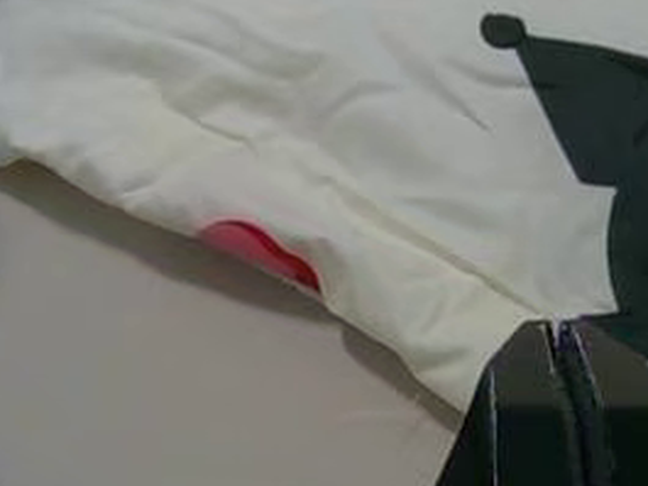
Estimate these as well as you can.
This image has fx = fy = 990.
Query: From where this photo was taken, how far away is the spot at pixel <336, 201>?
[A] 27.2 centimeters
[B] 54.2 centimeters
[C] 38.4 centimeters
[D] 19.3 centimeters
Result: C
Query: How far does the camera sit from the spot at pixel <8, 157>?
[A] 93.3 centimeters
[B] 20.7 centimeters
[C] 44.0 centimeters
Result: C
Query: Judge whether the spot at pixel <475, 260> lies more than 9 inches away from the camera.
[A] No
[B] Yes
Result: B
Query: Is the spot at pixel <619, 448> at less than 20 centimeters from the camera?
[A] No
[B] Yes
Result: B
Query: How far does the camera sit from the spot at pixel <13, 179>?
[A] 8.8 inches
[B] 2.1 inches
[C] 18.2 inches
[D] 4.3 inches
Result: C
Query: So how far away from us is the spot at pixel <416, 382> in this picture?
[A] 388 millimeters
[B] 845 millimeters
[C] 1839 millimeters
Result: A
